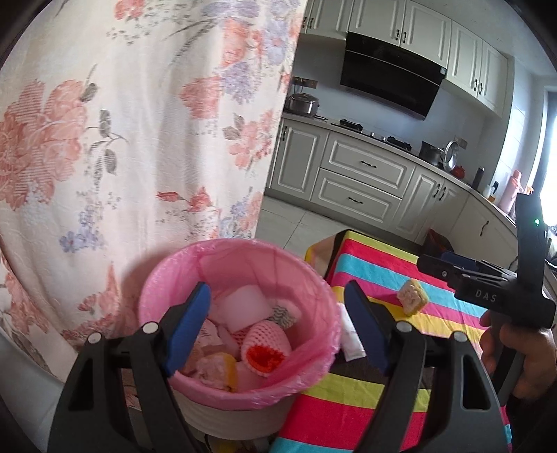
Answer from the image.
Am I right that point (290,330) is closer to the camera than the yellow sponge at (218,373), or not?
No.
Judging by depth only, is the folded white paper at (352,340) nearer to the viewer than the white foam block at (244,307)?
Yes.
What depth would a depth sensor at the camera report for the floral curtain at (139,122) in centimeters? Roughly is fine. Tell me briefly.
Maybe 19 centimetres.
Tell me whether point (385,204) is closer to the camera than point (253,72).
No.
